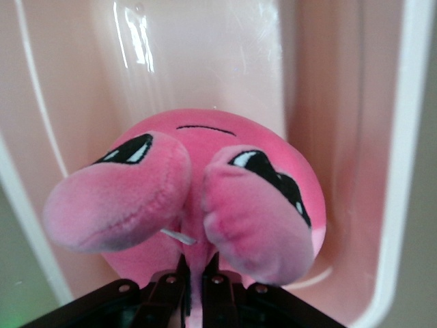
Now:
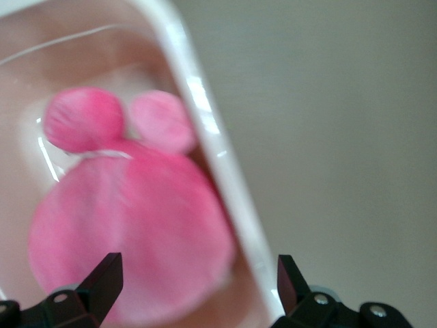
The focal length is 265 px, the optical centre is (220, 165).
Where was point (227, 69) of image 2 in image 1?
out of view
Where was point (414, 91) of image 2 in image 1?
out of view
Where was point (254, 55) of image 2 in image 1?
out of view
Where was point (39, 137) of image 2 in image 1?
[116, 5]
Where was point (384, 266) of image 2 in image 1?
out of view
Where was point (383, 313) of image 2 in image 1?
on the gripper
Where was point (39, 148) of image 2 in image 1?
[113, 21]
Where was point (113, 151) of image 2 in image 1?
moved
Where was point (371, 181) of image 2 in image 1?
out of view
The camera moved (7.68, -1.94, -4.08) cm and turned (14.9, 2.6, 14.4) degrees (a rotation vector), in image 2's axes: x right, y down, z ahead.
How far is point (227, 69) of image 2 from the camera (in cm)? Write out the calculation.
In image 1: out of view, so can't triangulate
Depth ≈ 31.3 cm
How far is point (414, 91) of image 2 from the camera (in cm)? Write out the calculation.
In image 1: out of view, so can't triangulate
Depth ≈ 32.5 cm
